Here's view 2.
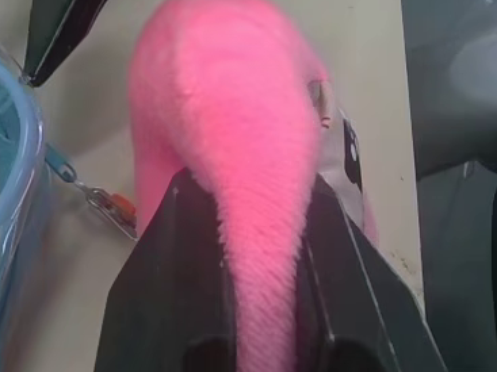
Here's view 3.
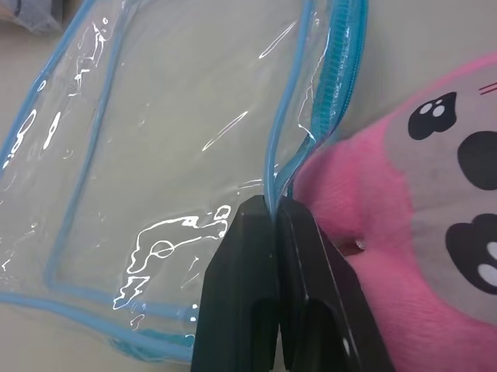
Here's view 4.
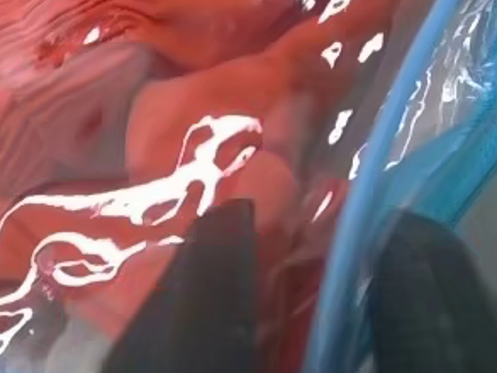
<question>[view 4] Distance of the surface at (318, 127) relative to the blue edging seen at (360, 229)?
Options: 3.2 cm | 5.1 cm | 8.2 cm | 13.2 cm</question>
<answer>3.2 cm</answer>
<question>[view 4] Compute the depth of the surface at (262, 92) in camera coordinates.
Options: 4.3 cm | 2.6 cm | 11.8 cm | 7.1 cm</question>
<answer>11.8 cm</answer>
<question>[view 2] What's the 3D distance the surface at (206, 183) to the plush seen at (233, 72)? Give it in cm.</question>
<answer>1.8 cm</answer>
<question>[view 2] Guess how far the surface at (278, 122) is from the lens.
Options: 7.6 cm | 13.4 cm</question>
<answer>7.6 cm</answer>
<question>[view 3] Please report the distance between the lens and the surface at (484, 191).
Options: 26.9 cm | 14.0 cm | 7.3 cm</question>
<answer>7.3 cm</answer>
